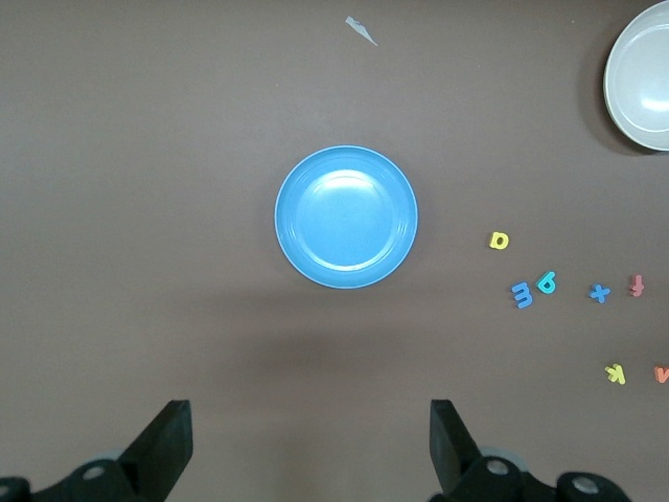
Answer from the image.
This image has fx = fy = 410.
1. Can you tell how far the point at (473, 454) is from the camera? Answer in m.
0.115
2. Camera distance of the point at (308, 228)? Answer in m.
0.575
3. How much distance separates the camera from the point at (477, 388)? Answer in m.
0.625
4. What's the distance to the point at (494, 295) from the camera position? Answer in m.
0.607
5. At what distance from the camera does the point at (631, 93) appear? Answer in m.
0.565
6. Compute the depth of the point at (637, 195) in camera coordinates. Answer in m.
0.594
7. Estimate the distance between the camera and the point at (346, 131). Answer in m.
0.566
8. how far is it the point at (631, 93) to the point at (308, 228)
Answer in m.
0.492
